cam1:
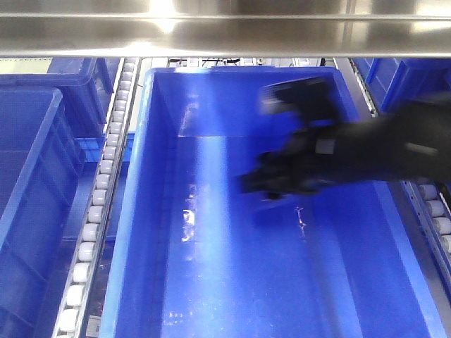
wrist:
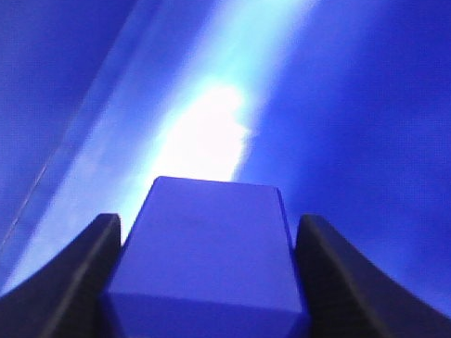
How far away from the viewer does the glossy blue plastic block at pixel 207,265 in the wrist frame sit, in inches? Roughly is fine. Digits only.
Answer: 4
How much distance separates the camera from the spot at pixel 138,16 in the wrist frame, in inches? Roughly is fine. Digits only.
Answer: 13
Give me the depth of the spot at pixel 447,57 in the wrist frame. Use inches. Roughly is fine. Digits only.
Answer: 12
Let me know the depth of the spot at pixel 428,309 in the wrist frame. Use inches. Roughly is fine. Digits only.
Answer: 3
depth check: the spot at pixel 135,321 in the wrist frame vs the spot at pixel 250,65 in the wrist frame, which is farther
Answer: spot at pixel 250,65 in the wrist frame
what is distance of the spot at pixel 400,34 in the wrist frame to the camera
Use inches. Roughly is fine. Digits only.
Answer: 12
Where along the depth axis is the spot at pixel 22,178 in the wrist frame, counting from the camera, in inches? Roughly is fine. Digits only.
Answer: 12
